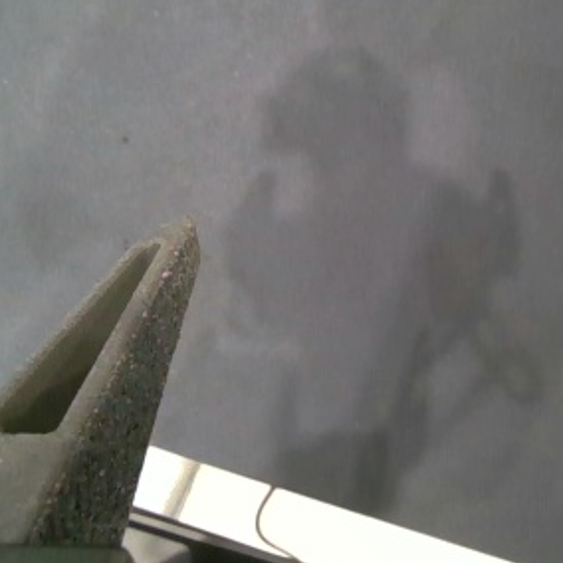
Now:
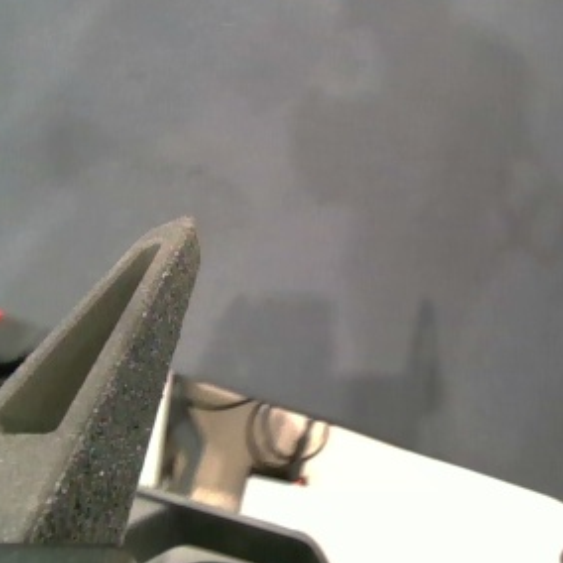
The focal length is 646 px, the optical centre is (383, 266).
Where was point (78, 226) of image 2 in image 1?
[69, 313]
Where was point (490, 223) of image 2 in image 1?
[546, 318]
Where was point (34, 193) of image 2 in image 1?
[17, 275]
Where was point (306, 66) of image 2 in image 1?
[332, 127]
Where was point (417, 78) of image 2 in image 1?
[473, 143]
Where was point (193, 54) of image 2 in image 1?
[191, 111]
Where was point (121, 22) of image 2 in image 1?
[100, 70]
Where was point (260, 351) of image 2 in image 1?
[274, 444]
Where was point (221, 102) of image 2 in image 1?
[226, 171]
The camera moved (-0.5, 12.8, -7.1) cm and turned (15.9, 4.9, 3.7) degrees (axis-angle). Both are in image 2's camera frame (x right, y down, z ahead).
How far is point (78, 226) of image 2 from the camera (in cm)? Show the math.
Match in image 1: (69, 313)
Lens distortion: small
Without the rotation = (69, 313) rotated by (-15.9, -4.9, -3.7) degrees = (-17, 534)
Disparity in y = 534 - 226 = 308 px
Pixels from centre = 534 - 266 = 268 px
Depth = (focal length * move down - pixels from centre * move ahead) / disparity = (646 * 12.8 - 268 * (-7.1)) / 308 = (8268.8 - (-1902.8)) / 308 = 10171.6 / 308 = 33.0 cm
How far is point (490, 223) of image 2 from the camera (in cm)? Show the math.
Match in image 1: (546, 318)
Lens distortion: small
Without the rotation = (546, 318) rotated by (-15.9, -4.9, -3.7) degrees = (505, 495)
Disparity in y = 495 - 223 = 272 px
Pixels from centre = 495 - 266 = 229 px
Depth = (focal length * move down - pixels from centre * move ahead) / disparity = (646 * 12.8 - 229 * (-7.1)) / 272 = (8268.8 - (-1625.9)) / 272 = 9894.7 / 272 = 36.4 cm
